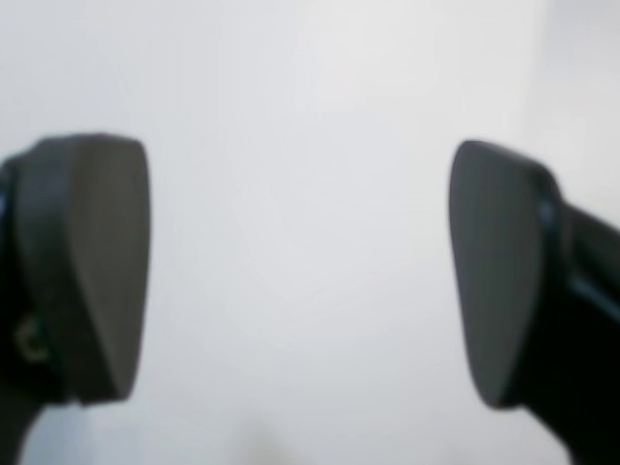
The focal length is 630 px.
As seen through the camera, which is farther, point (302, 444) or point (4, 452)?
point (302, 444)

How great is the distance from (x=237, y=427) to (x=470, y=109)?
150mm

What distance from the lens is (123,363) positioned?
0.091 meters

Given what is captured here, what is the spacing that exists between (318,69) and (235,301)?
8.7 cm

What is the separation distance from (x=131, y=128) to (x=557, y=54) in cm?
18.4

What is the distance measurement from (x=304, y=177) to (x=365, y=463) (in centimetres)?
10.3

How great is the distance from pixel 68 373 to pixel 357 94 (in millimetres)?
170

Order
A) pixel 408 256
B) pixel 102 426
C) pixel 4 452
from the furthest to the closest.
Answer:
pixel 408 256
pixel 102 426
pixel 4 452

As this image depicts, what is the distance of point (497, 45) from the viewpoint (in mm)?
259

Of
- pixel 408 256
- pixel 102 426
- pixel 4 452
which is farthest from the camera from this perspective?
pixel 408 256

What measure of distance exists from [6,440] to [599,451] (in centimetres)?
7.4

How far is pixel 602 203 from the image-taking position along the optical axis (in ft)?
0.910

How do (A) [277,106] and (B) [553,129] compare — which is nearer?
(A) [277,106]

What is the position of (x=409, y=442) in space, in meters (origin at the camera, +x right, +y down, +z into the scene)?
(0.036, 0.077, 0.231)

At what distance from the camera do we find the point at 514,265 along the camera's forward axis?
8.5 centimetres

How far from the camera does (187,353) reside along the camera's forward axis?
0.200m

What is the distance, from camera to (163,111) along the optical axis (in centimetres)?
20.1

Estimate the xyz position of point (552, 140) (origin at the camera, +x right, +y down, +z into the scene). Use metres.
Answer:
(0.102, -0.039, 0.268)

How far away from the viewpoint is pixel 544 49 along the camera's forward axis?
0.269m

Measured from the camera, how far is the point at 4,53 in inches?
7.20

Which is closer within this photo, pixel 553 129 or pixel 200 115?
pixel 200 115

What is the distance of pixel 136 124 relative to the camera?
197mm

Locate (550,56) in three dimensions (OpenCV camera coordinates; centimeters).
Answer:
(10.3, -7.5, 27.1)
